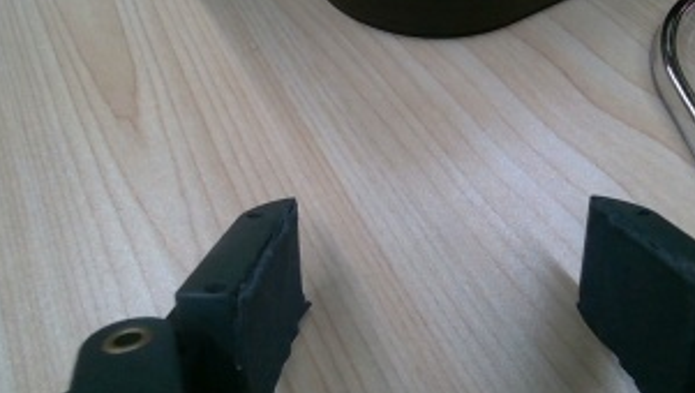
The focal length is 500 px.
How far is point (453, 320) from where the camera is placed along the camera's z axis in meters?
0.101

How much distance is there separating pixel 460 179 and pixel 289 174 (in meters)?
0.041

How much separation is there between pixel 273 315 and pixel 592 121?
0.320 feet

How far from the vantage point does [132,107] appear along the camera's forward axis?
14.0 centimetres

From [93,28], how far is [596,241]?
153 millimetres

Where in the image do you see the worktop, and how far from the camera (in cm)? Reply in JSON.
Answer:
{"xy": [81, 93], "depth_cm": 14.5}

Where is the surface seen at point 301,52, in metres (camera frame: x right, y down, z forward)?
(-0.013, -0.041, 0.146)

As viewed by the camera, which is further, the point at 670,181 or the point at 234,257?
the point at 670,181

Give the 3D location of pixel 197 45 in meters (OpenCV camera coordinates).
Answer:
(-0.043, -0.044, 0.151)

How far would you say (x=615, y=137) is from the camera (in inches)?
4.75

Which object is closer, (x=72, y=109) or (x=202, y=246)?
(x=202, y=246)

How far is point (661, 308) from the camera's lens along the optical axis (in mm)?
66

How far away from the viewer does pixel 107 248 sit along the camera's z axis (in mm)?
119

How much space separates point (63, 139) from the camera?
0.449ft

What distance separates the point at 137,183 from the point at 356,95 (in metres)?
0.059

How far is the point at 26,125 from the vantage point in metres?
0.141

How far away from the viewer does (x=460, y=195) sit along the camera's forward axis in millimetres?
117

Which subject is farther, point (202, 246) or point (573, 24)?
point (573, 24)
